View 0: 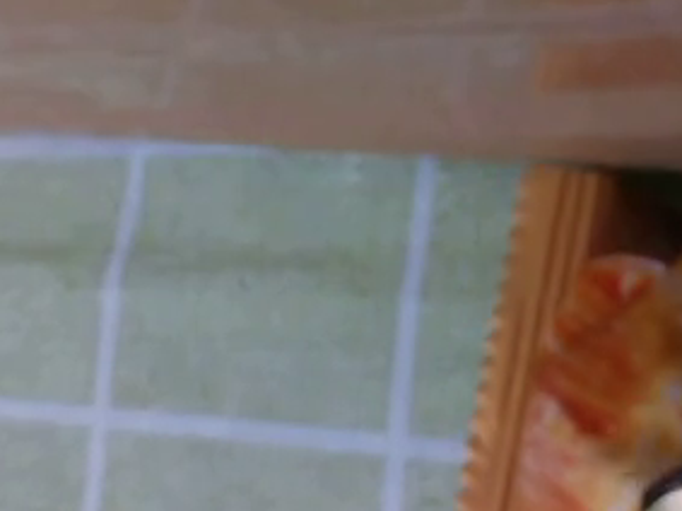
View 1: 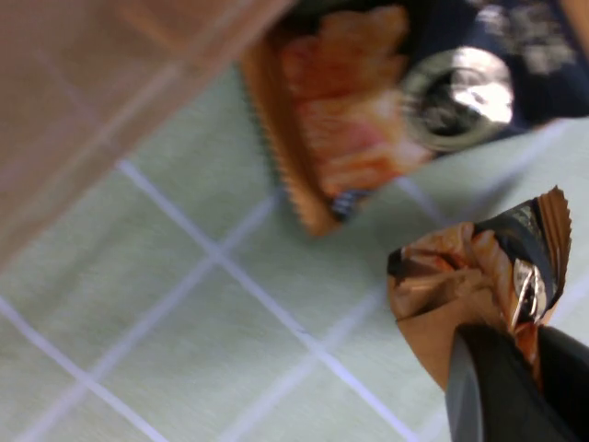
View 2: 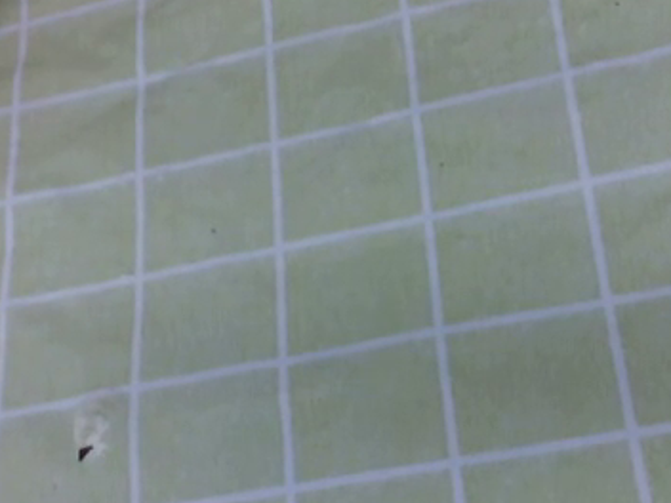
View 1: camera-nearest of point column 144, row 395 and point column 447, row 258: point column 447, row 258
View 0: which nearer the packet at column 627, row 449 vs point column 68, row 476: the packet at column 627, row 449
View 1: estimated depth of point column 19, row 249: 15 cm
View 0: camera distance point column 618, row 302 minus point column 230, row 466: -5 cm
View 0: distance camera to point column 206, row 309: 20 cm
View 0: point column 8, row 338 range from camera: 21 cm
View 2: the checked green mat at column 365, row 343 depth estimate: 34 cm
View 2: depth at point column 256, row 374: 34 cm
